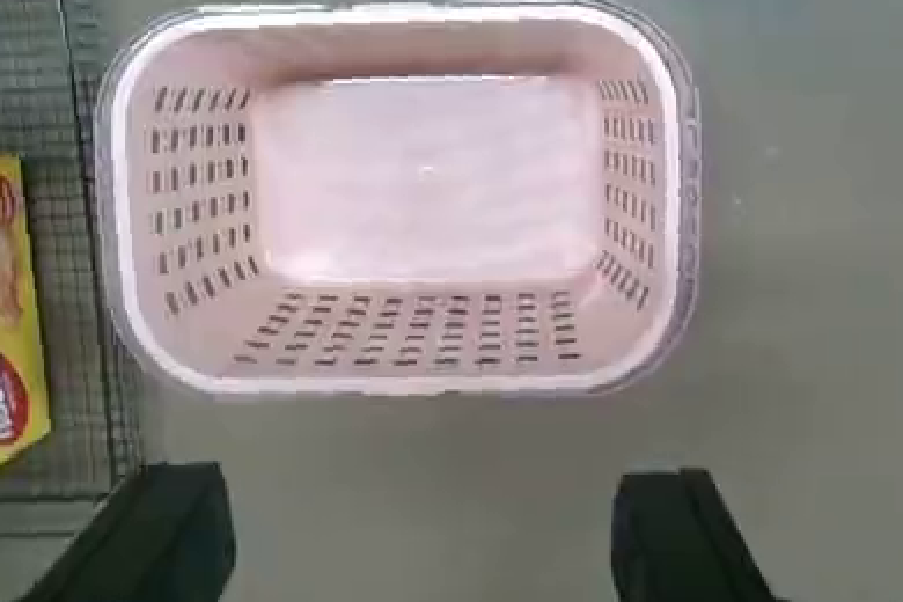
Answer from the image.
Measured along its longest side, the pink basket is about 301 mm.
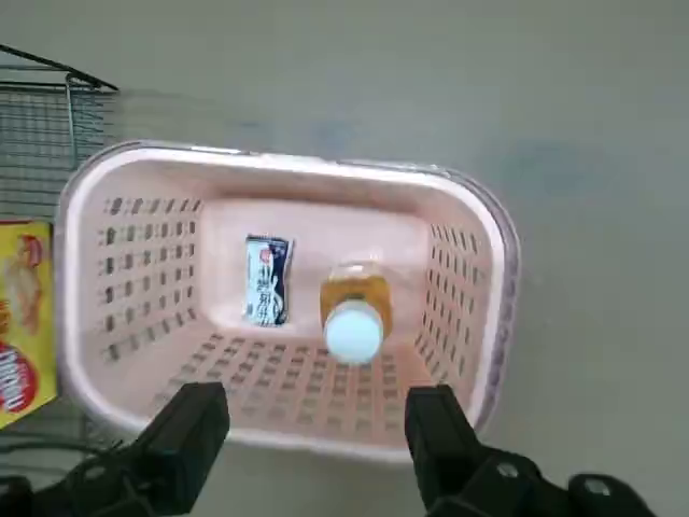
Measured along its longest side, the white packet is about 91 mm.
